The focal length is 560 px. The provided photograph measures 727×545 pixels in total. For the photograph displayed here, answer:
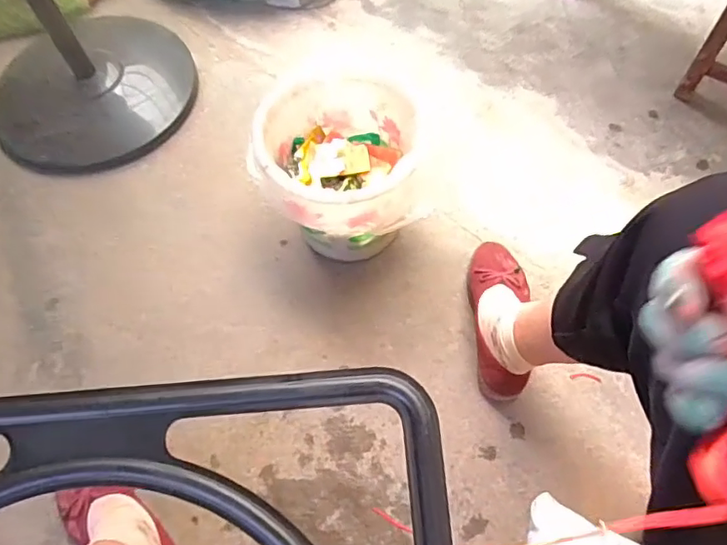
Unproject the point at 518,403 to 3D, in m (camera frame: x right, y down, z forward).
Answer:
(0.220, 0.185, 0.796)

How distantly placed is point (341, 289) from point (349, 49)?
534mm

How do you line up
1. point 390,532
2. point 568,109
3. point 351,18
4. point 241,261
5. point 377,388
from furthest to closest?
point 351,18 → point 568,109 → point 241,261 → point 390,532 → point 377,388

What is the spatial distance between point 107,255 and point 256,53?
1.606 ft

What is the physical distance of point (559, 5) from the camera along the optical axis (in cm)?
119.7

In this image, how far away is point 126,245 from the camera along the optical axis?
941 millimetres

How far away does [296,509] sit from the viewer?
754 mm

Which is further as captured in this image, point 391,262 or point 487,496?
point 391,262

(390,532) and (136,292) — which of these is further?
(136,292)

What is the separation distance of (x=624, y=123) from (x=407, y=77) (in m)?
0.416

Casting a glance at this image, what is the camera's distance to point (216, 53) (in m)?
1.126

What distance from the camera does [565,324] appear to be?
539mm

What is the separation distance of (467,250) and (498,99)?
0.359m

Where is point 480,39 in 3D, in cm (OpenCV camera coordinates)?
(24.0, -47.5, 114.5)

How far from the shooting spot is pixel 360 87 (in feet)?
2.699

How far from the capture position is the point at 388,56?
3.676ft

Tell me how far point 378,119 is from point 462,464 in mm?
510

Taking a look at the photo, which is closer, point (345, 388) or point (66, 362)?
point (345, 388)

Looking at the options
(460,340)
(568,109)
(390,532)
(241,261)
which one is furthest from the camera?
(568,109)

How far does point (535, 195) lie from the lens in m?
0.994

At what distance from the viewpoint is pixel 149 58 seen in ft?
3.726

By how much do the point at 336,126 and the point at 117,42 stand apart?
21.45 inches

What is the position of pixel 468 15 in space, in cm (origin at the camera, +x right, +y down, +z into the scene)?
(22.6, -55.3, 120.7)
